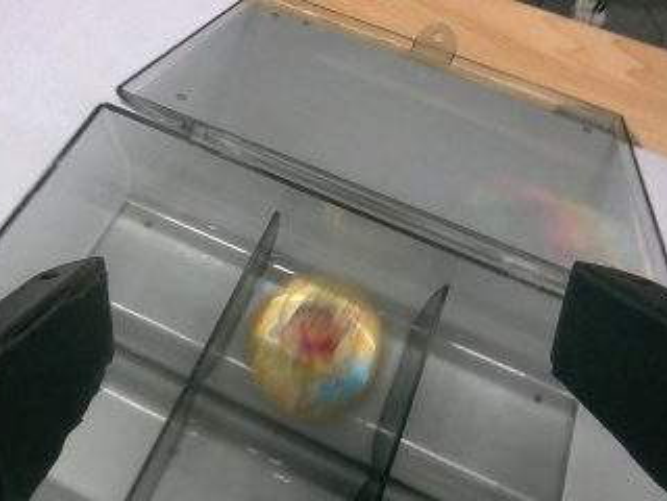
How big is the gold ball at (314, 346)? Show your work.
Real size: about 4.5 cm
Edges: (314, 278), (314, 416)
Size in the image = 416 - 278 = 138 px
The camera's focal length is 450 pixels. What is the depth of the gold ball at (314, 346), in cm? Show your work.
Distance = focal length * real size / size in the image = 450 * 4.5 / 138 = 14.7 cm
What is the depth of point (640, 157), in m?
0.20
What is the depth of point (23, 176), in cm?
17.8
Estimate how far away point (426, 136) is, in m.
0.20
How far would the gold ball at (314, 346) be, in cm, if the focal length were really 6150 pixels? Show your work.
Distance = focal length * real size / size in the image = 6150 * 4.5 / 138 = 200.5 cm
